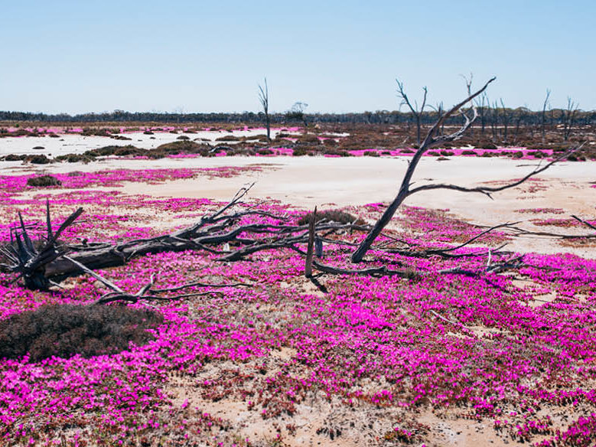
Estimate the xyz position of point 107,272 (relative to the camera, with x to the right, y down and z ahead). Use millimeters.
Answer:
(-4337, 1123, 11047)

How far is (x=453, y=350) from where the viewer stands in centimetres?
722

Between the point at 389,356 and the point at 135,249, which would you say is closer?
the point at 389,356

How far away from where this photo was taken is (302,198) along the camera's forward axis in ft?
83.1

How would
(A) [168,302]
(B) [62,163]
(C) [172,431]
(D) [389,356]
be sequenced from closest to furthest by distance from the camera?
(C) [172,431] < (D) [389,356] < (A) [168,302] < (B) [62,163]

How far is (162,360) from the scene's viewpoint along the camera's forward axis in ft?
22.1

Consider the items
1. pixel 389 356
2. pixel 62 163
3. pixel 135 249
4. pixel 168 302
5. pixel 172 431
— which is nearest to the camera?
pixel 172 431

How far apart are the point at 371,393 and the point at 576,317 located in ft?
16.0

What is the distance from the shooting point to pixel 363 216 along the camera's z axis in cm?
1975

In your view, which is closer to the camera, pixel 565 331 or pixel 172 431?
pixel 172 431

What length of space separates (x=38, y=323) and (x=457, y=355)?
6.10 m

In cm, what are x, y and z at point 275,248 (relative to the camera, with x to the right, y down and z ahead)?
(-64, 72, 1411)

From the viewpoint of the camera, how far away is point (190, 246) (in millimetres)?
12980

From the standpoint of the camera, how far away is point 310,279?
10.8 m

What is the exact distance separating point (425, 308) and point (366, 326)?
156 cm

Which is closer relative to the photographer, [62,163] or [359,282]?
[359,282]

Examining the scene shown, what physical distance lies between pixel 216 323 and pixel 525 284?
23.2ft

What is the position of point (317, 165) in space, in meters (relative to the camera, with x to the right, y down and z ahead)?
(1.73, -5.04, 42.45)

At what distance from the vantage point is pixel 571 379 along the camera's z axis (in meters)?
6.45

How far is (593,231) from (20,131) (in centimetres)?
7305

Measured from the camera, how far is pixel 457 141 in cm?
7179

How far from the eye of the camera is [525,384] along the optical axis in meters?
6.34

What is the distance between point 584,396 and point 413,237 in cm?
1052
